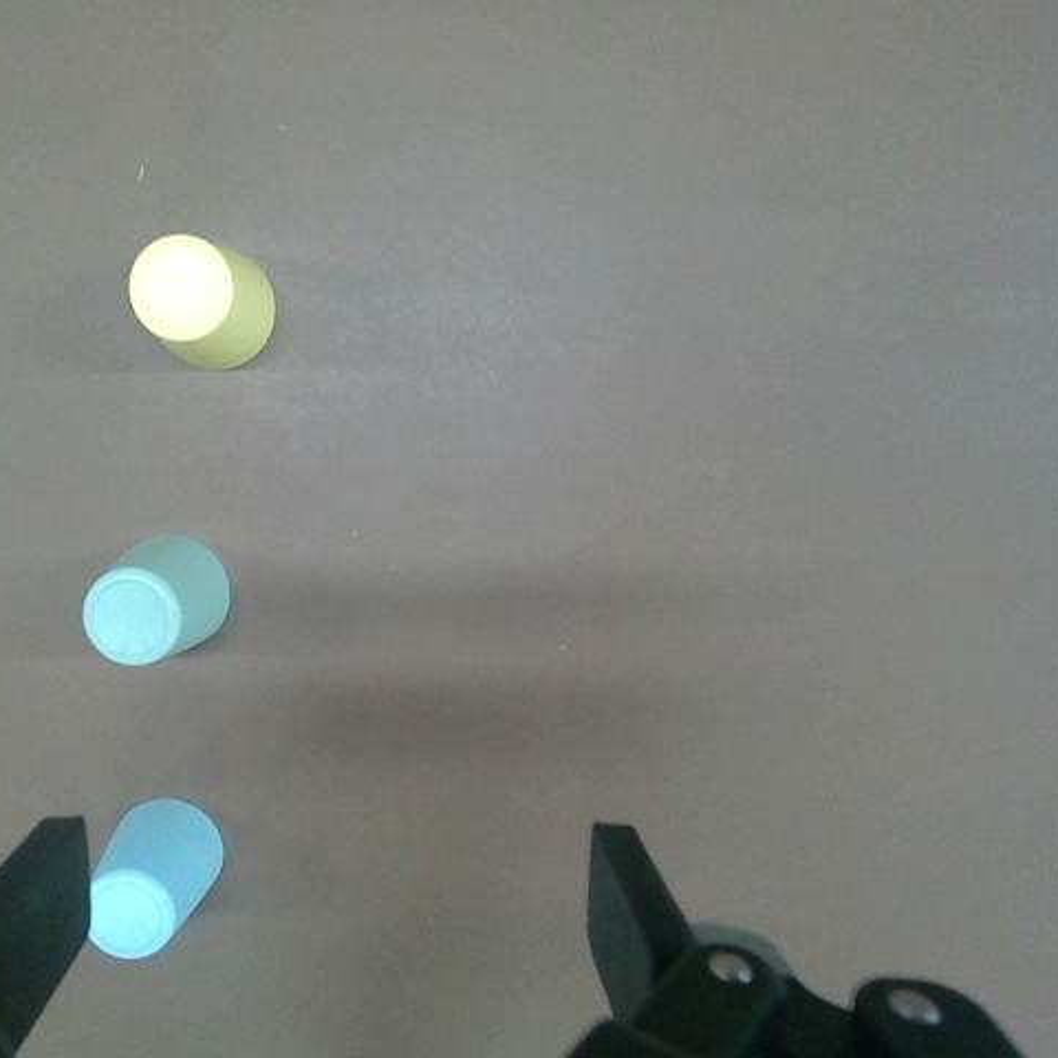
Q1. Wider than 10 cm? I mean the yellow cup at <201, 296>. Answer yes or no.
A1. no

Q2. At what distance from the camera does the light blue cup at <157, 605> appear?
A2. 47.1 cm

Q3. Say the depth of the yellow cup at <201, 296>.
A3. 45.4 cm

